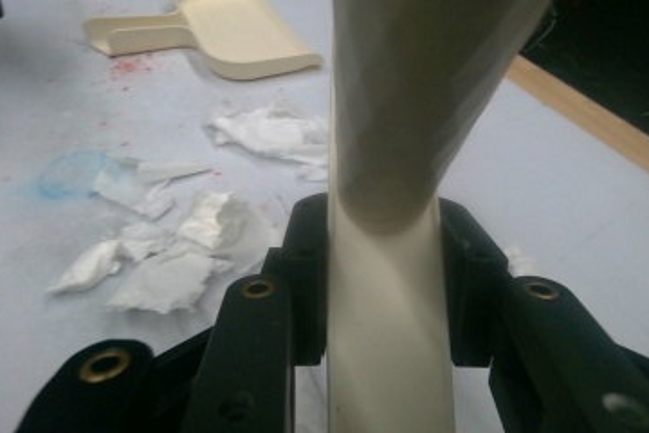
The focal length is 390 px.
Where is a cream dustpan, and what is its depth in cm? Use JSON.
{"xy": [237, 31], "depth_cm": 39.3}
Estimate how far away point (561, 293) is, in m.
0.07
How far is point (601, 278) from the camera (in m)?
0.26
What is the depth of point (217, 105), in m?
0.32
